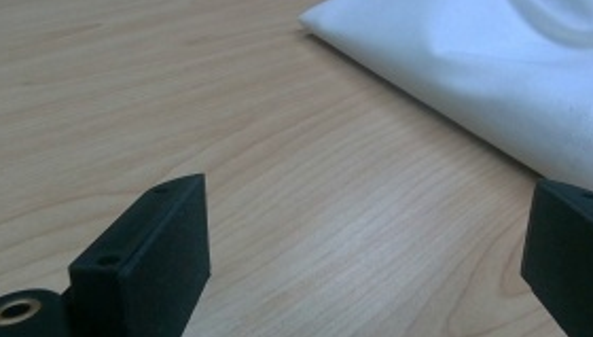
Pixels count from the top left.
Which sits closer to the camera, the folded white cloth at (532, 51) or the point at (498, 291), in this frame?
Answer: the point at (498, 291)
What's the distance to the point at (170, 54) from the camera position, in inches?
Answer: roughly 10.8 inches
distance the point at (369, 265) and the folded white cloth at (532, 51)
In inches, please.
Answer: roughly 5.9 inches
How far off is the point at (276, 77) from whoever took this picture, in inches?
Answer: roughly 10.2 inches
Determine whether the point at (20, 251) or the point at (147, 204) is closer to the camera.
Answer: the point at (147, 204)
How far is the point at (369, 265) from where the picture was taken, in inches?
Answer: roughly 6.5 inches
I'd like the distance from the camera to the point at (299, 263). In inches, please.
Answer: roughly 6.5 inches
